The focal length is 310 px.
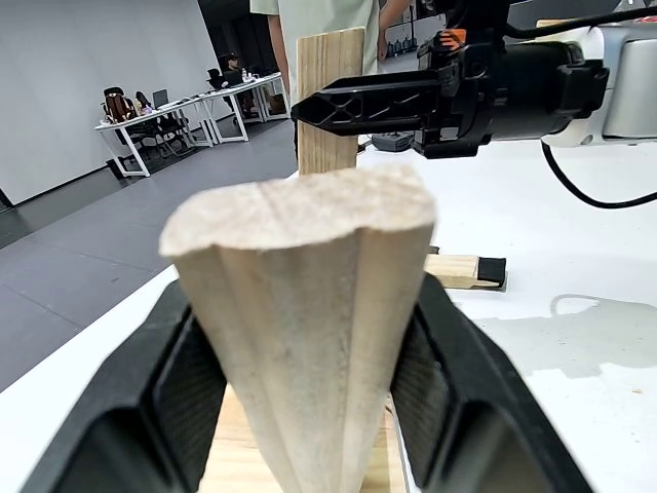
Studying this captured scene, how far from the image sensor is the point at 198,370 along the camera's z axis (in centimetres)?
6.4

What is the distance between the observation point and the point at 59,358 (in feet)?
1.274

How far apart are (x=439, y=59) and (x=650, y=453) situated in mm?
267

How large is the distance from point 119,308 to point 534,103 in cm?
51.9

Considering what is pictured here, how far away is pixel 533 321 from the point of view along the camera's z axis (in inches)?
11.16

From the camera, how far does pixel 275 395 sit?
0.073 metres

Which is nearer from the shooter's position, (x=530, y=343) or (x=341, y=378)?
(x=341, y=378)

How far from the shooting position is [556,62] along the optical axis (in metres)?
0.167

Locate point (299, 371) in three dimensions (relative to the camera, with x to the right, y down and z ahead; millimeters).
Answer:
(-6, 24, 66)

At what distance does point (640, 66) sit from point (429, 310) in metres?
0.207

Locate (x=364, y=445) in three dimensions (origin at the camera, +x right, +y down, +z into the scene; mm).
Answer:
(12, 59, 98)

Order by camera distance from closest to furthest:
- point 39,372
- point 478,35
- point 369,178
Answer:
point 369,178
point 478,35
point 39,372

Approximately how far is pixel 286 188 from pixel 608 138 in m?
0.221

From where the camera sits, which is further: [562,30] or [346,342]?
[562,30]

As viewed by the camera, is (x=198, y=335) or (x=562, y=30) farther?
(x=562, y=30)

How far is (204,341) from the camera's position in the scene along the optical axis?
0.066 m

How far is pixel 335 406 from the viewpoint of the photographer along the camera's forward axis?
7.7 cm

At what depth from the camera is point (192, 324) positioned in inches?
2.47

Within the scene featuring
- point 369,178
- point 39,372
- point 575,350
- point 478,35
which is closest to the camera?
point 369,178

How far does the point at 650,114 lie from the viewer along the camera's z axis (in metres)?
0.164

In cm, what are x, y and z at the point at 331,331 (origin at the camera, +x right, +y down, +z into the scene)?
(0.1, 1.4, 6.0)

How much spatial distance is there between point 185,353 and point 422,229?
50 mm

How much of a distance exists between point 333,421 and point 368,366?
25 mm
